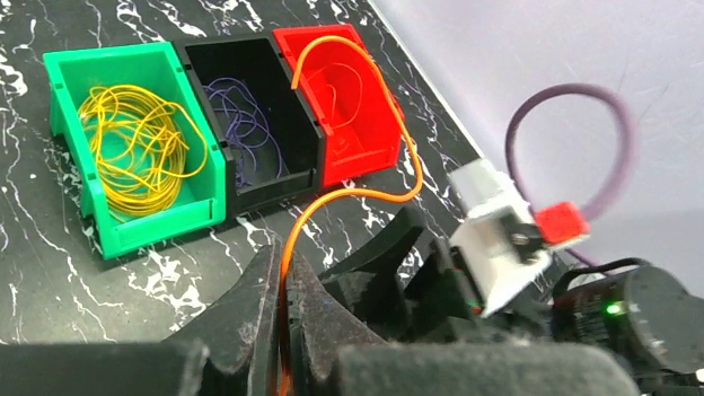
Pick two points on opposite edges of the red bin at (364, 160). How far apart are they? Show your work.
Real size ≈ 18.5 cm
Edges: (322, 26), (369, 173)
Size in pixels = √((369 - 322)² + (173 - 26)²) = 154 px
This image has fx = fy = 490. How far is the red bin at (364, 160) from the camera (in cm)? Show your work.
Distance from the camera = focal length · real size / size in pixels = 490 · 18.5 / 154 = 58.9 cm
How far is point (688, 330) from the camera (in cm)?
25.4
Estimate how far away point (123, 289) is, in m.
0.45
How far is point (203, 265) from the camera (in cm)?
48.6
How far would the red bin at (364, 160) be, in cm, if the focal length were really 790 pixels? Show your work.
Distance from the camera = focal length · real size / size in pixels = 790 · 18.5 / 154 = 94.9 cm
